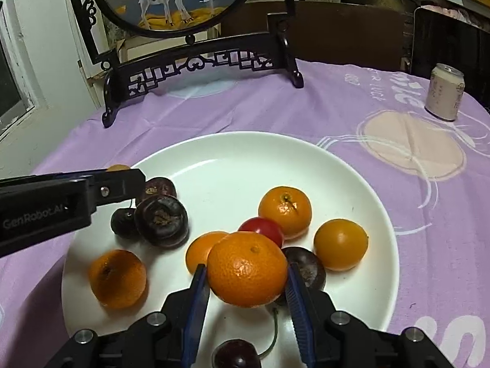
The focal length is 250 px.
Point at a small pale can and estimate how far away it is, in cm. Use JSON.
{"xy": [446, 83], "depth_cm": 27.8}
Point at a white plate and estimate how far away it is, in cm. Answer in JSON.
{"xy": [222, 174], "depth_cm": 24.9}
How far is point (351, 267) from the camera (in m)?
0.161
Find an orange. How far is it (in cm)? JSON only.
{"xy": [247, 265], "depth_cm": 10.4}
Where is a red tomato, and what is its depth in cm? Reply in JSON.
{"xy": [256, 222], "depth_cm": 15.9}
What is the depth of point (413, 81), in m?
0.428
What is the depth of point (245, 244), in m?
0.111
